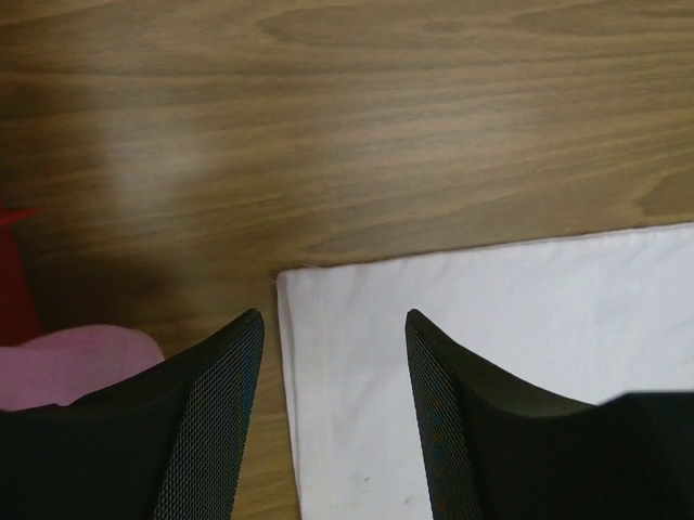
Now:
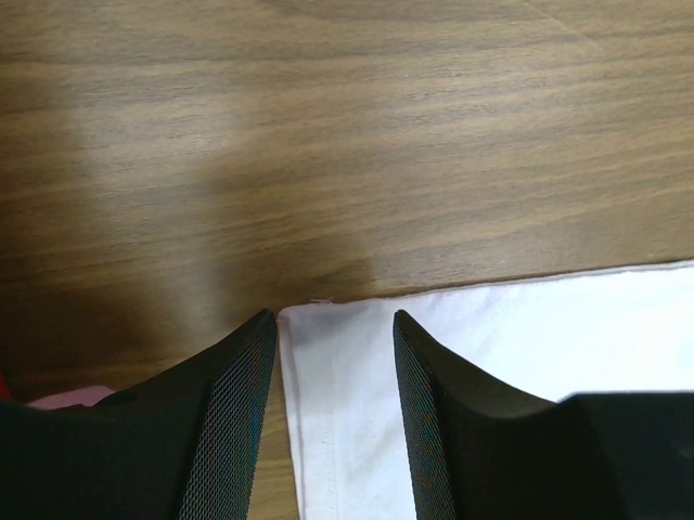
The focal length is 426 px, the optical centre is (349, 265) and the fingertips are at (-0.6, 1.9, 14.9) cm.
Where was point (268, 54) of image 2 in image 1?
[269, 70]
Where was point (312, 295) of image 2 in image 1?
[302, 262]
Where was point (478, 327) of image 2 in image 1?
[438, 289]
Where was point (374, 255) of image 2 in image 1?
[352, 228]
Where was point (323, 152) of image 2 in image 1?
[310, 145]
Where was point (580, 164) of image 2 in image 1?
[506, 156]
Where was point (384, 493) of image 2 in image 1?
[367, 444]
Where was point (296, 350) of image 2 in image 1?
[290, 310]
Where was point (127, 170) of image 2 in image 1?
[139, 163]
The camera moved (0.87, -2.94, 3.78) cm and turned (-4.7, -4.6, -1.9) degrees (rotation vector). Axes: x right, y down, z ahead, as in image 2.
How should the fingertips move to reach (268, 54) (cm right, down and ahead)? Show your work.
Match in image 1: (269, 70)
Lens distortion: small
Corrected for the turn = (269, 70) rotated by (4.7, 4.6, 1.9) degrees = (309, 26)
Parallax in x = 309 - 268 = 41 px
Pixels from centre = 309 - 349 = -40 px
Depth = (focal length * move right - pixels from centre * move ahead) / parallax = (426 * 0.87 - (-40) * 3.78) / 41 = (370.62 - (-151.2)) / 41 = 521.82 / 41 = 12.7 cm
Right of the camera = (x - centre x) * depth / focal length = (268 - 349) * 12.7 / 426 = -2.4 cm
Down from the camera = (y - centre y) * depth / focal length = (54 - 265) * 12.7 / 426 = -6.3 cm
Offset = (right, down, depth) - fingertips = (-2.4, -6.3, 12.7) - (-0.6, 1.9, 14.9) = (-1.8, -8.2, -2.2) cm
Is that point where the fingertips would close? no
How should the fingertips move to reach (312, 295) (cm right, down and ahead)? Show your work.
Match in image 1: (302, 262)
Lens distortion: small
Corrected for the turn = (302, 262) rotated by (4.7, 4.6, 1.9) degrees = (337, 226)
Parallax in y = 226 - 295 = -69 px
Pixels from centre = 226 - 265 = -39 px
Depth = (focal length * move down - pixels from centre * move ahead) / parallax = (426 * (-2.94) - (-39) * 3.78) / (-69) = (-1252.44 - (-147.42)) / (-69) = -1105.02 / (-69) = 16.0 cm
Right of the camera = (x - centre x) * depth / focal length = (312 - 349) * 16.0 / 426 = -1.4 cm
Down from the camera = (y - centre y) * depth / focal length = (295 - 265) * 16.0 / 426 = 1.1 cm
Offset = (right, down, depth) - fingertips = (-1.4, 1.1, 16.0) - (-0.6, 1.9, 14.9) = (-0.8, -0.8, 1.1) cm
Is that point where the fingertips would close? maybe
